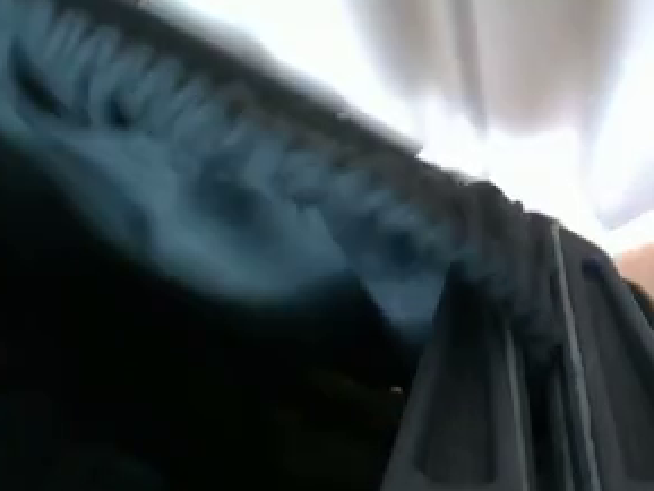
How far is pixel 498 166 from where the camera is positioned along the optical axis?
1.181 meters

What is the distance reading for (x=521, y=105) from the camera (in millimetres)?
1039

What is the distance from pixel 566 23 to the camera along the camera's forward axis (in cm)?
86.1

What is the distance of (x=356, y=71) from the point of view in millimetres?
1162

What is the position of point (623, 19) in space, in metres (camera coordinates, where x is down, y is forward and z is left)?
(-0.260, 0.809, -0.337)

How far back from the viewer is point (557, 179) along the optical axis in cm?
118.4

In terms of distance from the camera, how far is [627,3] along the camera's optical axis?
2.572 ft

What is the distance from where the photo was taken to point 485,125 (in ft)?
3.600

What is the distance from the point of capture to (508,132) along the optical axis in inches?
43.61

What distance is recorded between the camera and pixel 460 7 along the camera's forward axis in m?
0.884
